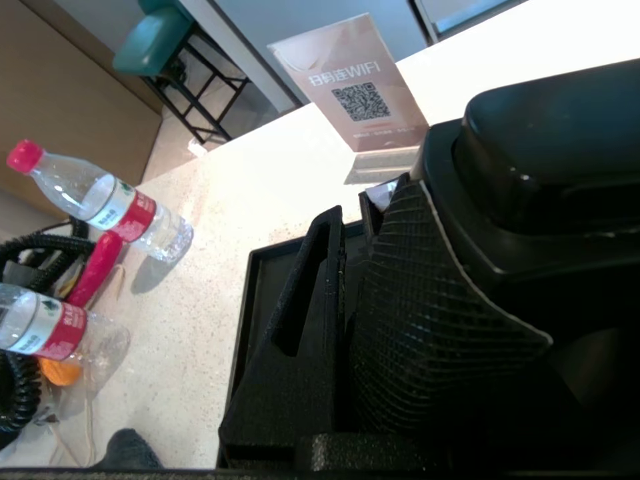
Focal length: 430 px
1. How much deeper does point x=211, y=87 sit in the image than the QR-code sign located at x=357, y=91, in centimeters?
214.6 centimetres
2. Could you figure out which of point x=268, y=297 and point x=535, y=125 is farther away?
Point x=268, y=297
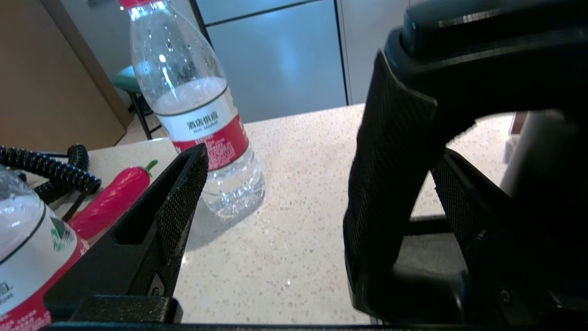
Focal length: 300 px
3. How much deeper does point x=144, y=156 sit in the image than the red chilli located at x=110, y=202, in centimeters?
12.0 centimetres
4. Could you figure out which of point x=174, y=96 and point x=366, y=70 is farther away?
Point x=366, y=70
